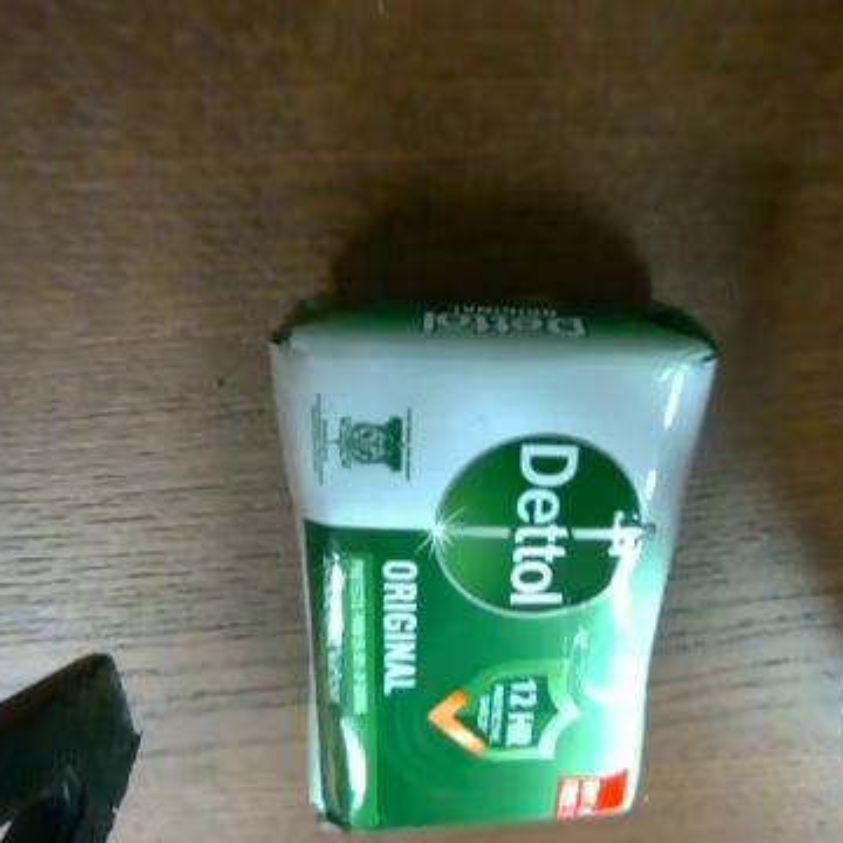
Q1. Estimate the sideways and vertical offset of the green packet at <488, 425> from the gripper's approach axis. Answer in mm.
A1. left: 1, up: 30

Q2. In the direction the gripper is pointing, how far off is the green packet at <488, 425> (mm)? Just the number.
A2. 15

